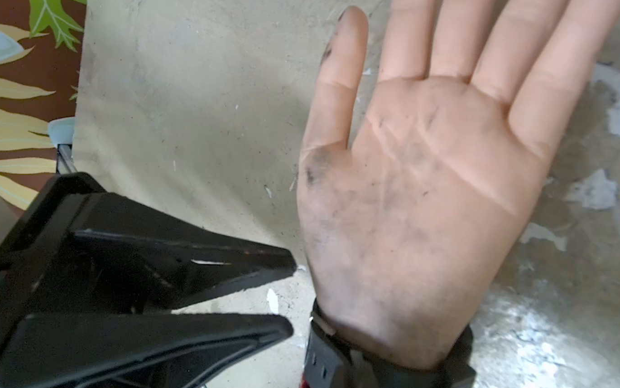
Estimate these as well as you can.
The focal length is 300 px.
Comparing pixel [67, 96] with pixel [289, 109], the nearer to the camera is pixel [289, 109].
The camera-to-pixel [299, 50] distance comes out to 200mm.
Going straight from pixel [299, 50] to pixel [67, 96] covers 498mm.
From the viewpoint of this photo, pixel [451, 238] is 91mm away.
